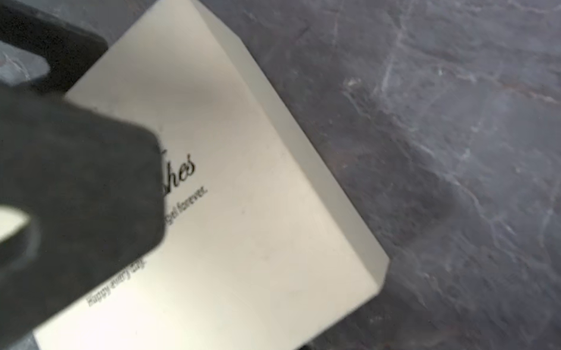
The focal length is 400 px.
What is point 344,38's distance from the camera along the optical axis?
0.119 m

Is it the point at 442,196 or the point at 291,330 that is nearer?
the point at 291,330

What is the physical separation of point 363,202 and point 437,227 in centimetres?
2.0

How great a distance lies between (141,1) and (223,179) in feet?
0.292

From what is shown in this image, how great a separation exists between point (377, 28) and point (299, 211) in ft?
0.201

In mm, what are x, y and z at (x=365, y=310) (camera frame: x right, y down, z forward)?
(23, 35, 112)

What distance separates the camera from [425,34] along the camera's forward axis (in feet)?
0.366

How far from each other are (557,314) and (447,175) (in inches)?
1.55

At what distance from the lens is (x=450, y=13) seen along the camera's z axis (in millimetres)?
110

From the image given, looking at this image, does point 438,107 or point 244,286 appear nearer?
point 244,286

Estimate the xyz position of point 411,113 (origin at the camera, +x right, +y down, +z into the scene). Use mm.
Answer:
(37, -16, 111)

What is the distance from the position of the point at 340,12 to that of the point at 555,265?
0.085 m

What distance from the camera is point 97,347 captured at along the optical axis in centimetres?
9.9

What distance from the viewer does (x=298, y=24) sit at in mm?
124

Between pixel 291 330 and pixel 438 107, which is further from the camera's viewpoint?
pixel 438 107

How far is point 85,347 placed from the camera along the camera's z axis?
100 millimetres

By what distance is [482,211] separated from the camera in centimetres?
10.4

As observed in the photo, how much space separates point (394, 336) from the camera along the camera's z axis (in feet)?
0.357

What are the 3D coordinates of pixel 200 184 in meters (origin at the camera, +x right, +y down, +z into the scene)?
(-0.019, 0.002, 0.093)

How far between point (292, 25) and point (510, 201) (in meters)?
0.078

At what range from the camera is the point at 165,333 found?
9.3 cm
